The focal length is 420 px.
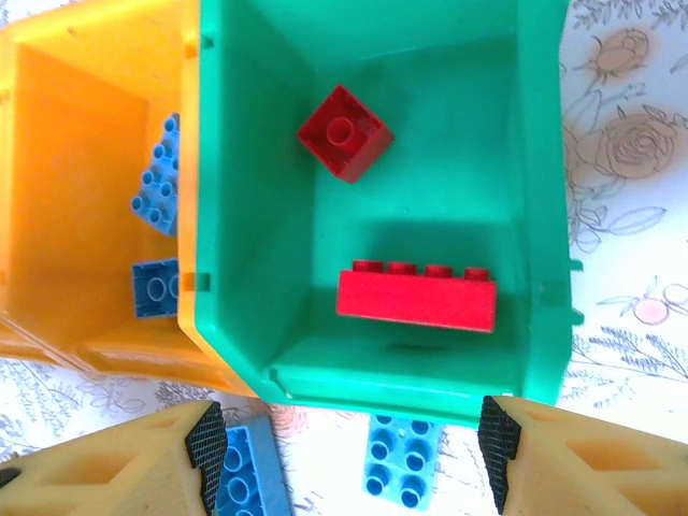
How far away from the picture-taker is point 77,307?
0.743 ft

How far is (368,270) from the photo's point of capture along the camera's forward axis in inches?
7.00

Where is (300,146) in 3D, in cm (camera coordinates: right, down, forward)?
(-2.3, -5.6, 21.1)

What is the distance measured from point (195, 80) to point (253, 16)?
4.4 centimetres

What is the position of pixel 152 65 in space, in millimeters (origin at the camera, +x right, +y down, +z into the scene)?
(-105, -103, 223)

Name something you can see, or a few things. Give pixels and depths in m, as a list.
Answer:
- long red brick [416, 298]: 0.167 m
- square red brick [345, 131]: 0.195 m

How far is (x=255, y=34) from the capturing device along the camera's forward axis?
0.178 metres

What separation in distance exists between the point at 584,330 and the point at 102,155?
0.265 metres

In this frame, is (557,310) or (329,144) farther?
(329,144)

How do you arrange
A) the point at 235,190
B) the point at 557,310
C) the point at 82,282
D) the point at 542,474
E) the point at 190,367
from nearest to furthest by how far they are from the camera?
the point at 542,474 → the point at 557,310 → the point at 235,190 → the point at 190,367 → the point at 82,282

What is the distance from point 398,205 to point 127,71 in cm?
16.7

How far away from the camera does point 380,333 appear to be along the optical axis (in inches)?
7.99

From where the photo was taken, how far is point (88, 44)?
0.205m

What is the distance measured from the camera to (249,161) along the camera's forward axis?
17.0cm

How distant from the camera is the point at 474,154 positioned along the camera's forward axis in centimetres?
19.1

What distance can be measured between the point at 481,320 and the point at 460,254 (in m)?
0.042

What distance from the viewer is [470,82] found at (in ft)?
0.634

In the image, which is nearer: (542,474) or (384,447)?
(542,474)
